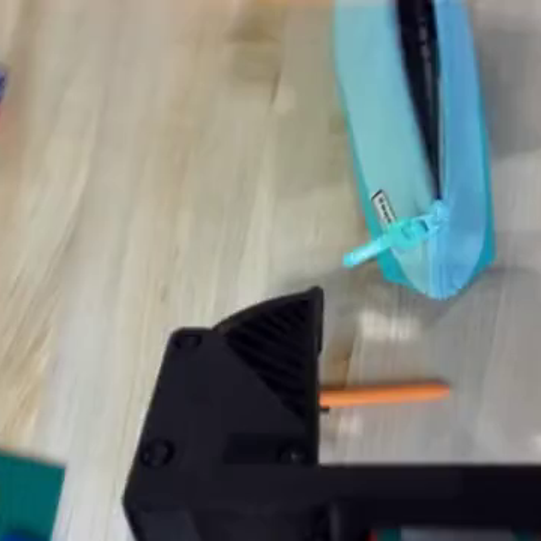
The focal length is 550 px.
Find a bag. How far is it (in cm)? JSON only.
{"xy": [408, 75], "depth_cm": 30.3}
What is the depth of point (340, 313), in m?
0.385
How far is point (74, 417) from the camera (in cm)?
40.8
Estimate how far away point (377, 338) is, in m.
0.379
